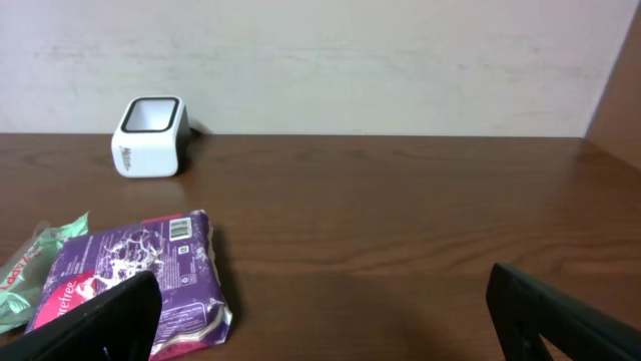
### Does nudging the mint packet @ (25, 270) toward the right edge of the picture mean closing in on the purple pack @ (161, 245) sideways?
Yes.

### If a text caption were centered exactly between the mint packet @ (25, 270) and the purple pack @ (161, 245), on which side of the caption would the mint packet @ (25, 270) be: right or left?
Left.

